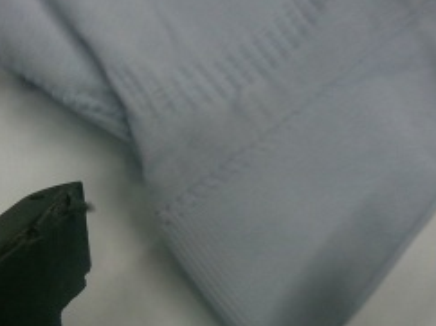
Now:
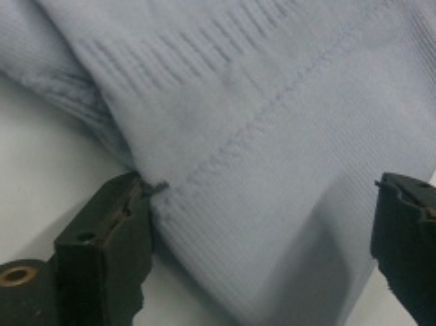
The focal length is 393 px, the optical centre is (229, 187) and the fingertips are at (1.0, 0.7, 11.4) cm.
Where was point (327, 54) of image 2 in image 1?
[338, 81]
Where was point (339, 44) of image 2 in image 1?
[351, 71]
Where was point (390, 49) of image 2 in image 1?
[404, 76]
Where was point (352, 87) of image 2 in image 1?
[362, 111]
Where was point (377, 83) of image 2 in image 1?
[389, 108]
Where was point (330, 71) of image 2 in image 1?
[341, 96]
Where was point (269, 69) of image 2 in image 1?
[278, 95]
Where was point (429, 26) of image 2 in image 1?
out of view
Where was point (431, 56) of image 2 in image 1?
out of view
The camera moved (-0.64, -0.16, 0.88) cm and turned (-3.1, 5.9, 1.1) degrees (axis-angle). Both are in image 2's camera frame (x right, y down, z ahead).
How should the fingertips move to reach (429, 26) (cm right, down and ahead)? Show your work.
Same point in image 1: out of view, so can't triangulate
Estimated depth ≈ 15.0 cm
Right of the camera = (x - centre x) · depth / focal length = (429 - 229) · 15.0 / 393 = 7.6 cm
Down from the camera = (y - centre y) · depth / focal length = (26 - 187) · 15.0 / 393 = -6.1 cm
From the fingertips = (right, down, depth) - fingertips = (7.6, -6.1, 15.0) - (1.0, 0.7, 11.4) = (6.6, -6.8, 3.6) cm
Between the fingers? no
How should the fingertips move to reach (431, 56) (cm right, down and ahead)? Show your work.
Same point in image 1: out of view, so can't triangulate
Estimated depth ≈ 15.3 cm
Right of the camera ≈ 8.0 cm
Down from the camera ≈ -5.2 cm
From the fingertips = (right, down, depth) - fingertips = (8.0, -5.2, 15.3) - (1.0, 0.7, 11.4) = (7.0, -5.9, 3.9) cm
Between the fingers? no
